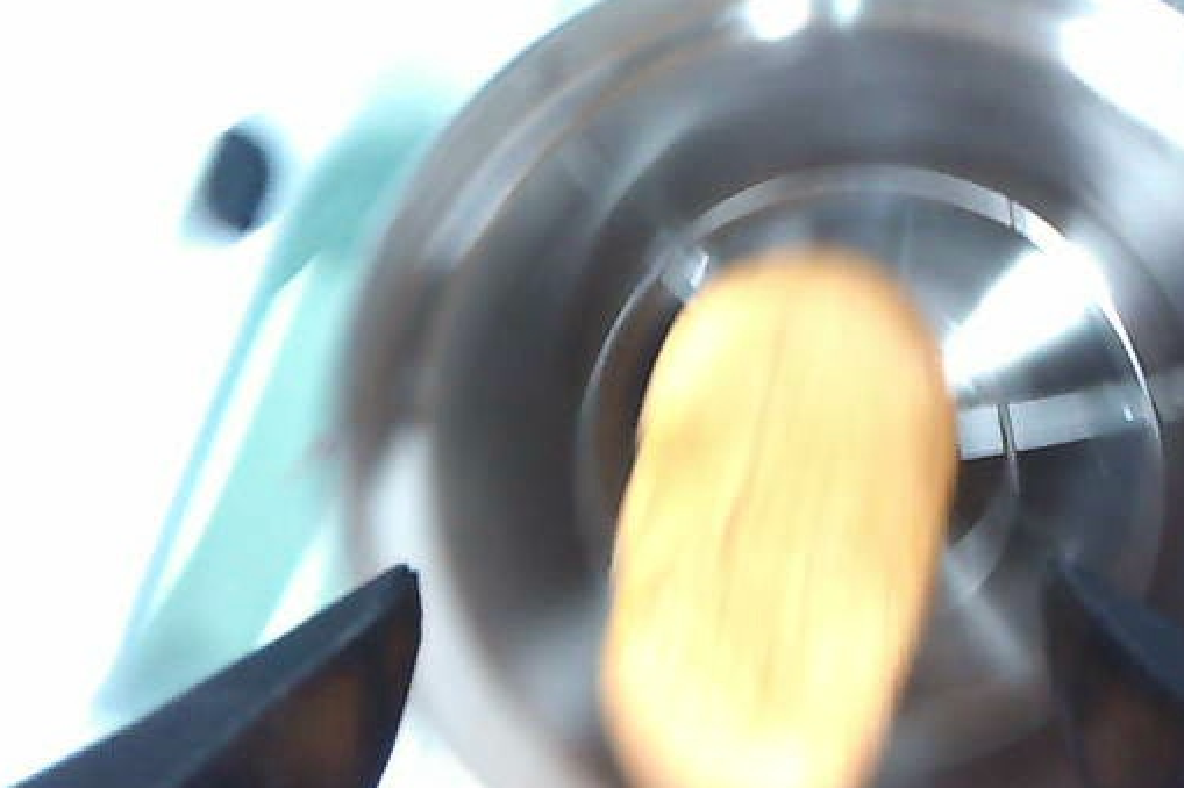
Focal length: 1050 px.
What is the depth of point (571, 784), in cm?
16.7
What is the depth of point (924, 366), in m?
0.168
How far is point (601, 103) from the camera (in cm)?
17.9
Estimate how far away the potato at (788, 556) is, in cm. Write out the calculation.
Real size ≈ 5.0 cm
Endpoints: (618, 518), (931, 589)
Apparent size = √((931 - 618)² + (589 - 518)²) = 321 px
Distance from the camera = focal length · real size / apparent size = 1050 · 5.0 / 321 = 16.4 cm
